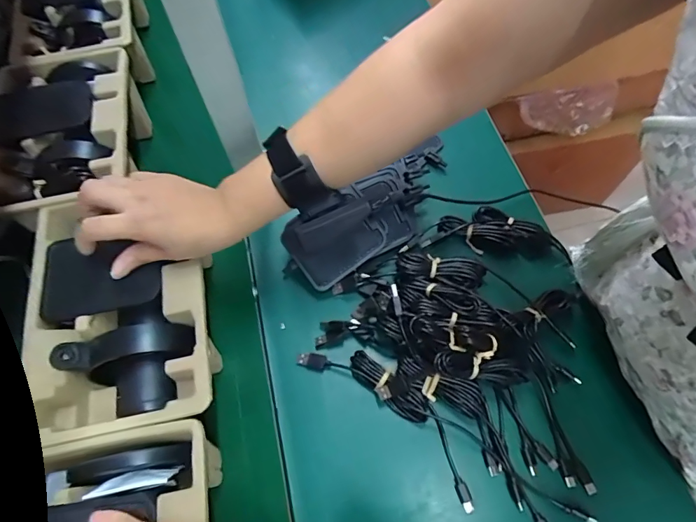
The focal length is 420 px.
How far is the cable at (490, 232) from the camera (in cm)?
48.3
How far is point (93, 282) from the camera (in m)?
0.373
